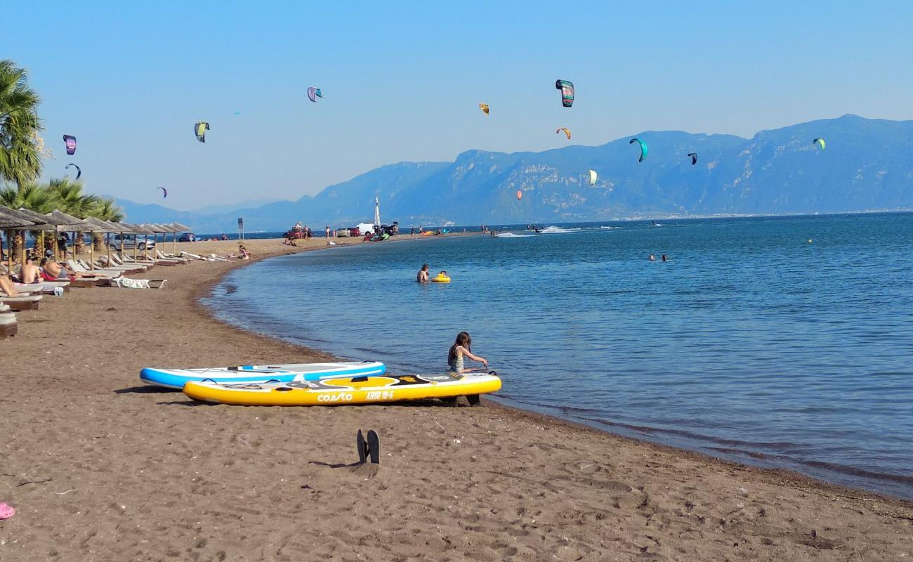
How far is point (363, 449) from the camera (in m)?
7.863
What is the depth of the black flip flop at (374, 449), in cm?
778.5
